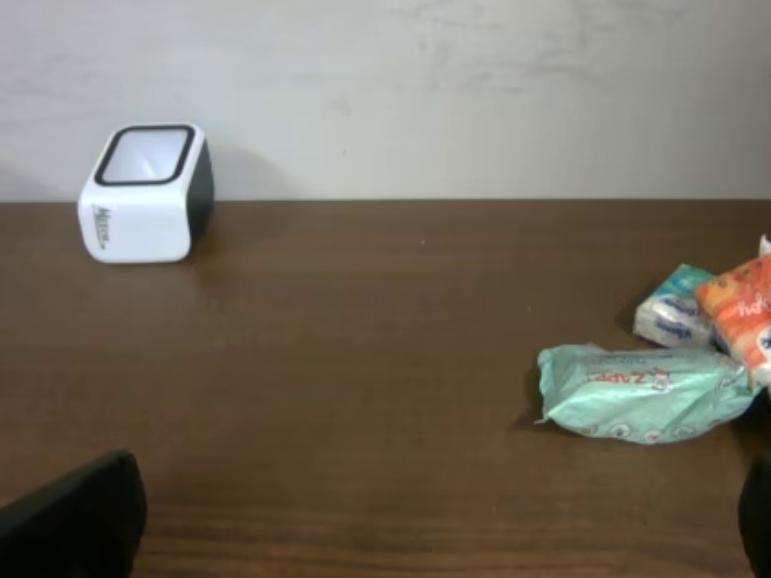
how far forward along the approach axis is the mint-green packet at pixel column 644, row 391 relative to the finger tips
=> 0.19 m
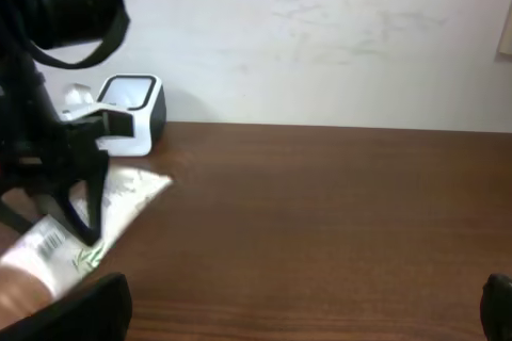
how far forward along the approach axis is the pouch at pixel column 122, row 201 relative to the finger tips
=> 0.24 m
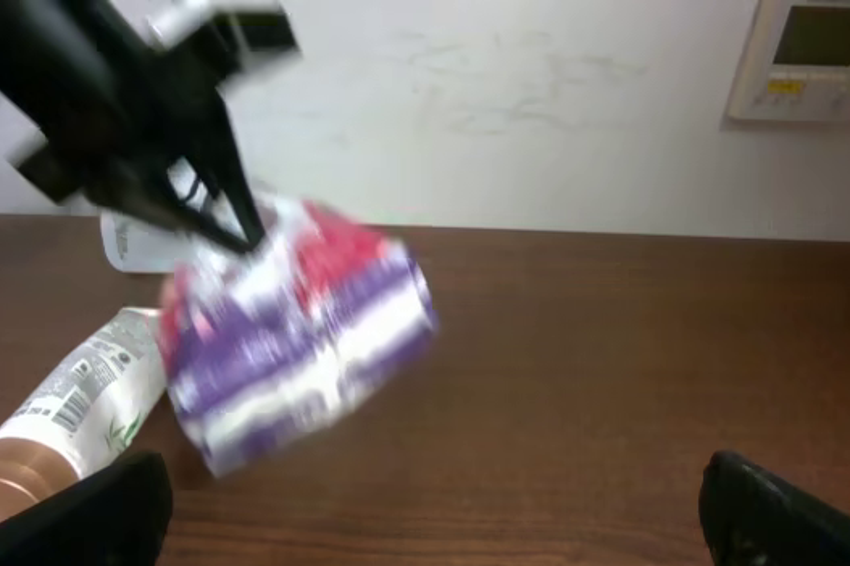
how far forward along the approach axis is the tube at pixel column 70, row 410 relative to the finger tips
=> 0.14 m
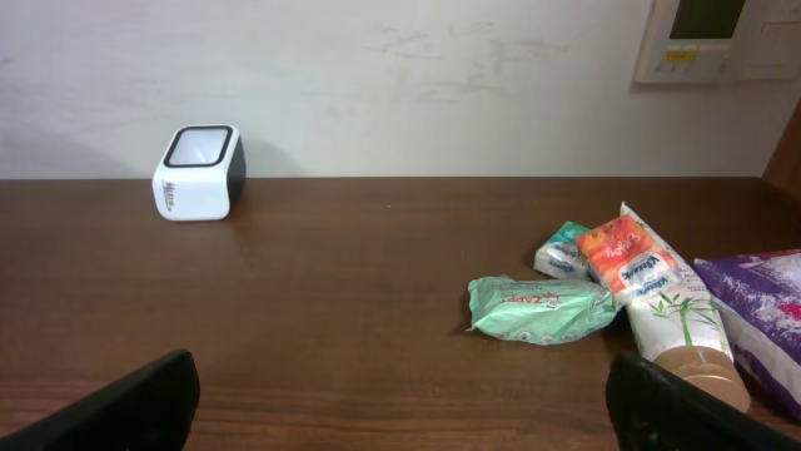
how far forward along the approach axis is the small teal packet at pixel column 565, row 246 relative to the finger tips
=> 0.29 m
